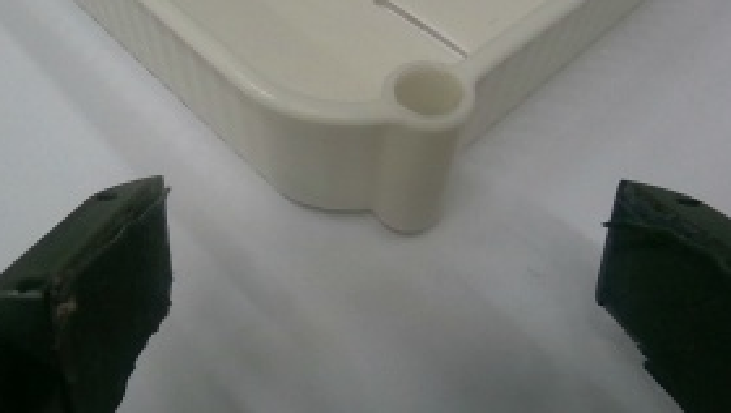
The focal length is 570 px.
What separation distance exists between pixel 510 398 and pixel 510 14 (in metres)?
0.115

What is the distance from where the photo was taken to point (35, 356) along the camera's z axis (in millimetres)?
61

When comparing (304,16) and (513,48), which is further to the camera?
(304,16)

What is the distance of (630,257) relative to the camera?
0.089m

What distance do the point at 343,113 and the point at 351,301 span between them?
1.64 inches

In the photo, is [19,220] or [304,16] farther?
[304,16]

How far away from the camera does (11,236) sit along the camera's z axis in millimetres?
122

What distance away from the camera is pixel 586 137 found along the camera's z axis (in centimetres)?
14.7

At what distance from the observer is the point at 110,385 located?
0.073 metres

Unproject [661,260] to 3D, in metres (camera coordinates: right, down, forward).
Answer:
(0.041, 0.007, 0.082)

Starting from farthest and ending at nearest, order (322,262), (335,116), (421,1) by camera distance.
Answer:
1. (421,1)
2. (322,262)
3. (335,116)

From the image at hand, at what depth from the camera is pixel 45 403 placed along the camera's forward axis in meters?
0.063

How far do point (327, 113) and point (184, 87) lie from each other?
0.054 meters

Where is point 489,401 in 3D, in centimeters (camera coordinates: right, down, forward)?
(2.3, 3.6, 10.9)

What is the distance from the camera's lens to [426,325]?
117 mm

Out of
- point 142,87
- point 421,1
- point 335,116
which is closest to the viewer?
point 335,116

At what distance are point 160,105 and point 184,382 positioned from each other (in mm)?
74

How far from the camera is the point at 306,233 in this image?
127mm

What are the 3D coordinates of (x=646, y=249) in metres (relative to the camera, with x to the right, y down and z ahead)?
(0.041, 0.006, 0.085)

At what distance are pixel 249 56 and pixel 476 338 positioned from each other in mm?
98

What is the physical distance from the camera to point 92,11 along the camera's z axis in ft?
0.511

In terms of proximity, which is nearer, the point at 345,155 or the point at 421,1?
the point at 345,155

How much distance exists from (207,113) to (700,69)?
0.448 feet
